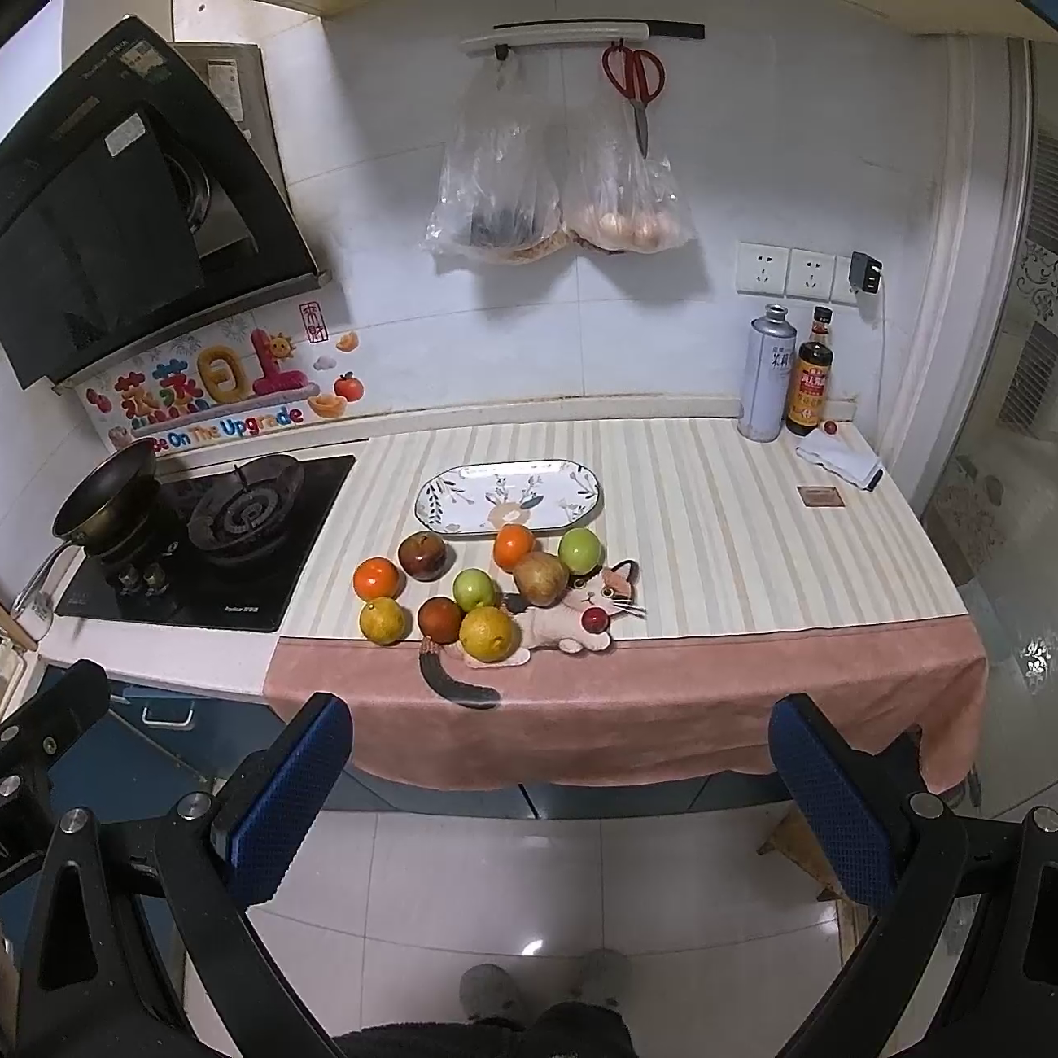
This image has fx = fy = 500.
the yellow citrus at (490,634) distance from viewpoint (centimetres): 54.8
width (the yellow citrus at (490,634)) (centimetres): 6.9
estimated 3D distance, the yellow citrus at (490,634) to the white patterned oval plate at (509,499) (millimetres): 278
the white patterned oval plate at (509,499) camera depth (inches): 30.1
